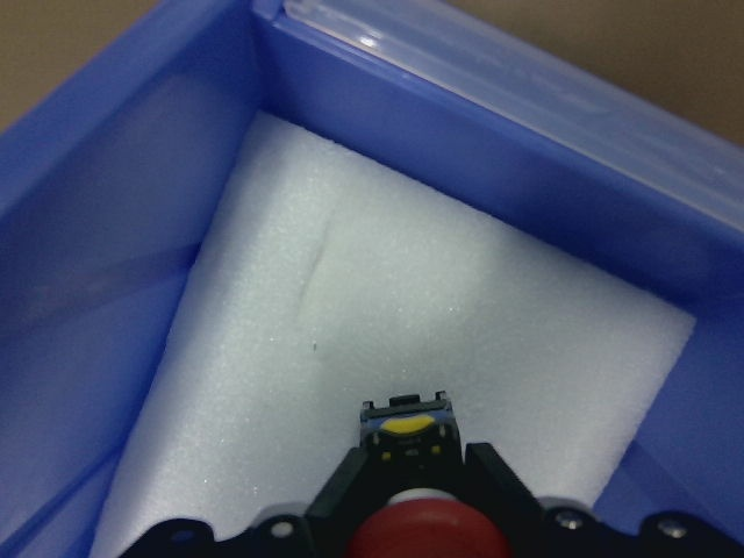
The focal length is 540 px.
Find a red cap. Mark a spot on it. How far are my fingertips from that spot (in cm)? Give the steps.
Where the fingertips would meet: at (416, 474), depth ≈ 16.0 cm
Red cap: at (419, 533), depth ≈ 11.1 cm
Ahead = object depth - fingertip depth = 11.1 - 16.0 = -4.9 cm
Right of the fingertips ≈ -0.3 cm
Down from the fingertips ≈ -0.5 cm
Distance = sqrt(ahead^2 + right^2 + down^2) = sqrt((-4.9)^2 + (-0.3)^2 + (-0.5)^2) = 4.9 cm
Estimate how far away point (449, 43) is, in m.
0.15
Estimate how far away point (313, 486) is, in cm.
20.0
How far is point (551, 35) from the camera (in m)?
0.20
